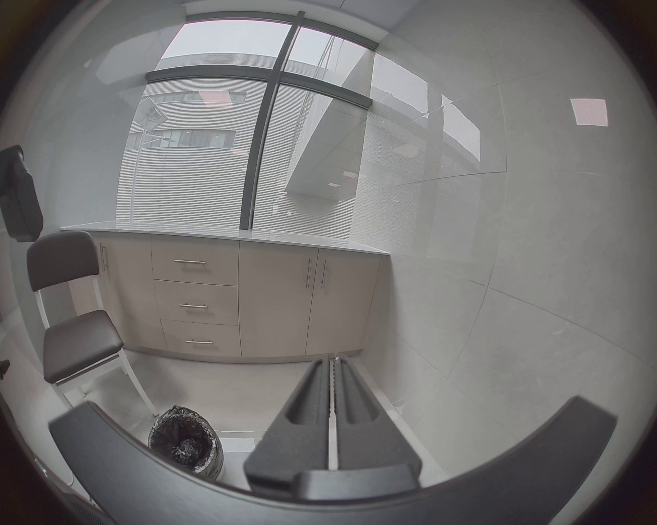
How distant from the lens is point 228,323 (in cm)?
80.8

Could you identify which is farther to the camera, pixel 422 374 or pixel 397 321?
pixel 397 321

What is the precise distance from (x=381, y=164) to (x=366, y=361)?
4.334 feet

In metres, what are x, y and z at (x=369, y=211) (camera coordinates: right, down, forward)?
(0.286, -0.356, 1.178)

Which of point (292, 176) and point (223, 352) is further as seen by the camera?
point (292, 176)

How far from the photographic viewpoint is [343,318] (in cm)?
100.3

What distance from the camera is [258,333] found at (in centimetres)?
87.2

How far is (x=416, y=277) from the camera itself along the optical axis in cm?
76.1

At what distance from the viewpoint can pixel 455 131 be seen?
52.1cm

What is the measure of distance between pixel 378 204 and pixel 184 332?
1.365m

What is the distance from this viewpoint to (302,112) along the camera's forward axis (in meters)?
1.091

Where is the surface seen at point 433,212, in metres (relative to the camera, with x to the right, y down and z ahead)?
(0.451, -0.214, 0.677)

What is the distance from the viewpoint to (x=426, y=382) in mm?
623

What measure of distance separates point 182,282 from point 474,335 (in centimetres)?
122.4

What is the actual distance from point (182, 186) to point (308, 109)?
110.2 centimetres

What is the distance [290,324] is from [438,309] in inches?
28.46

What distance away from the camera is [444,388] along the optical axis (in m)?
0.531

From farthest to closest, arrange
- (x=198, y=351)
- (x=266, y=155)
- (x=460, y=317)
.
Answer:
(x=266, y=155)
(x=198, y=351)
(x=460, y=317)

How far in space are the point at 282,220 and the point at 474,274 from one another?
46.33 inches

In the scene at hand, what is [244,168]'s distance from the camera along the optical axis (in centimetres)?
107.4

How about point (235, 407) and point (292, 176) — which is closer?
point (235, 407)

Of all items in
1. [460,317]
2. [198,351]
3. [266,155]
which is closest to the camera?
[460,317]

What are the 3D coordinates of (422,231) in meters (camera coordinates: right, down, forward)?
(0.427, -0.142, 0.735)
